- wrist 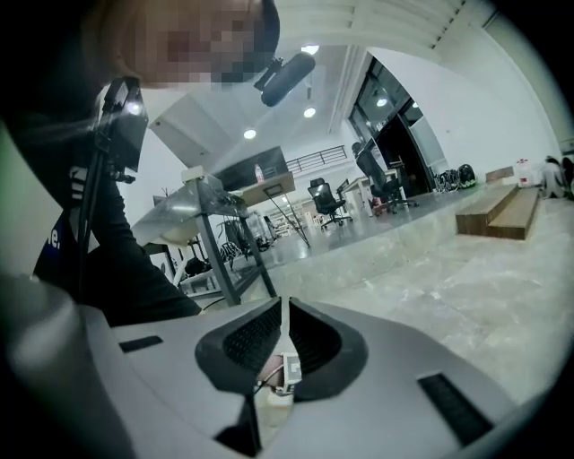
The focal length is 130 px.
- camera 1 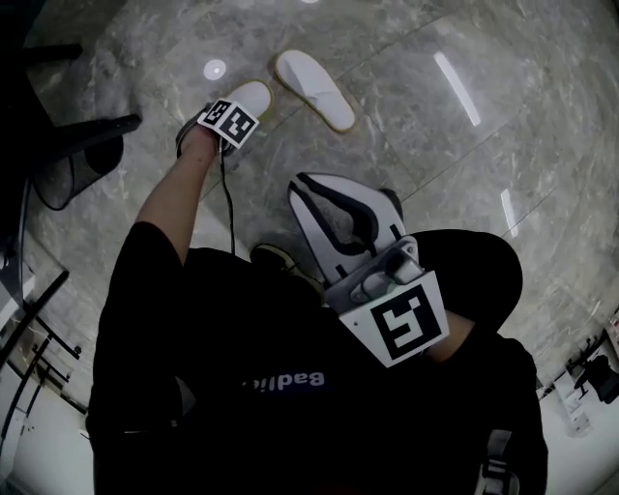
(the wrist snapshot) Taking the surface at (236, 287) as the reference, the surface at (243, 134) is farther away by 5.2 metres.
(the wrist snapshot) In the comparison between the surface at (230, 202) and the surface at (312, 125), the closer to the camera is the surface at (230, 202).
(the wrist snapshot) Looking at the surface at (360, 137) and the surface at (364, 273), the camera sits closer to the surface at (364, 273).
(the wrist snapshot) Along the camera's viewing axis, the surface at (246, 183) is 7.1 metres out.
